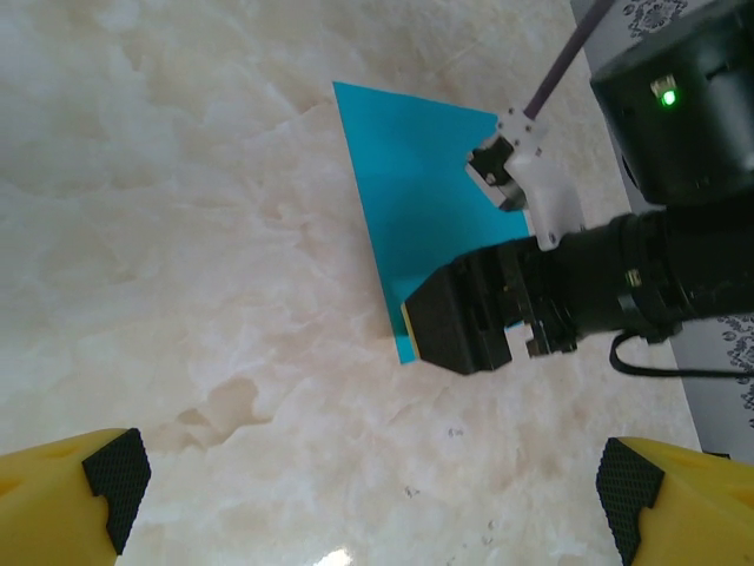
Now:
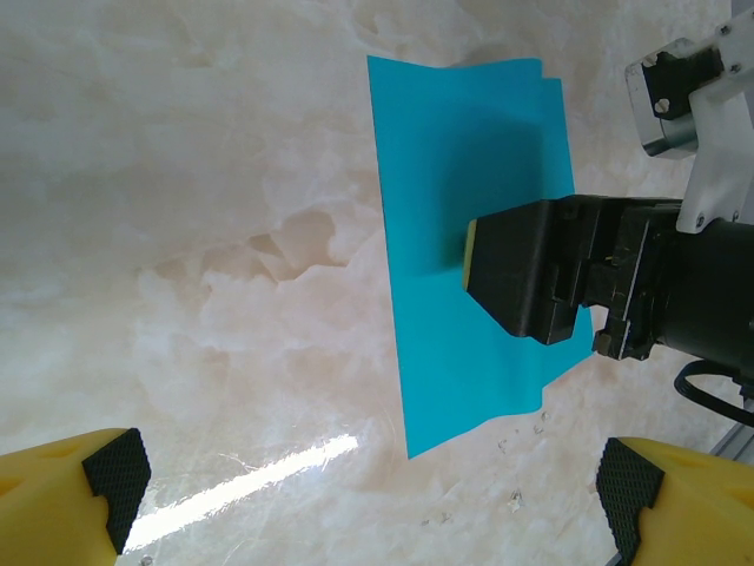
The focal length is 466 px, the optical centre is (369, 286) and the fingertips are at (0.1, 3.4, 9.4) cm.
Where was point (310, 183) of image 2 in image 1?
[231, 355]
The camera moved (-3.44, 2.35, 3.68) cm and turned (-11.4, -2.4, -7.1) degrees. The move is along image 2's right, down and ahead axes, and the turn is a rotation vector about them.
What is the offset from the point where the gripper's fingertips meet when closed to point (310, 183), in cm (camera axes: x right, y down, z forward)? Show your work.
Same point in image 1: (231, 355)
Lens distortion: small
Corrected for the turn = (231, 355) rotated by (11.4, 2.4, 7.1) degrees = (251, 246)
Disparity in y = 246 - 183 = 63 px
Pixels from centre = 246 - 286 = -40 px
Depth = (focal length * move down - pixels from centre * move ahead) / disparity = (466 * 2.35 - (-40) * 3.68) / 63 = (1095.1 - (-147.2)) / 63 = 1242.3 / 63 = 19.7 cm
Right of the camera = (x - centre x) * depth / focal length = (310 - 369) * 19.7 / 466 = -2.5 cm
Down from the camera = (y - centre y) * depth / focal length = (183 - 286) * 19.7 / 466 = -4.4 cm
Offset = (right, down, depth) - fingertips = (-2.5, -4.4, 19.7) - (0.1, 3.4, 9.4) = (-2.6, -7.8, 10.3) cm
Between the fingers? no
